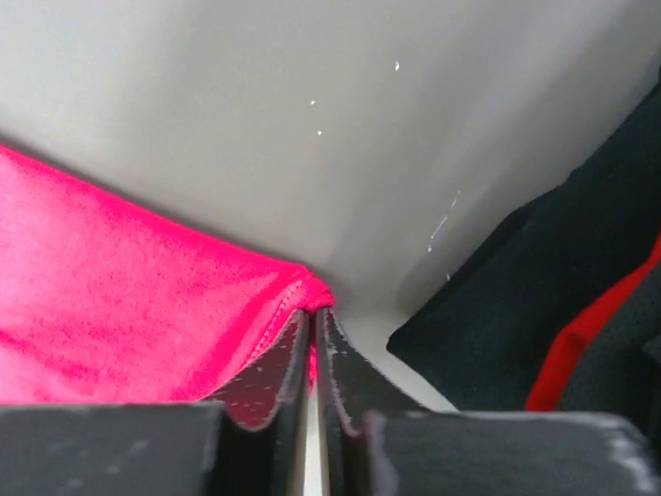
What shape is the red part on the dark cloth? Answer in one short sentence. It is a long, narrow strip.
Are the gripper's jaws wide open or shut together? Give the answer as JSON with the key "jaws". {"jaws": "shut together"}
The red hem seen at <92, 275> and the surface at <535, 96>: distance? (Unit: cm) 14.6cm.
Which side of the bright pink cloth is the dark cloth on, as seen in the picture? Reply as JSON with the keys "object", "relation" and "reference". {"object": "dark cloth", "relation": "to the right of", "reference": "bright pink cloth"}
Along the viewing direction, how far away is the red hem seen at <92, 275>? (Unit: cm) 14.3cm.
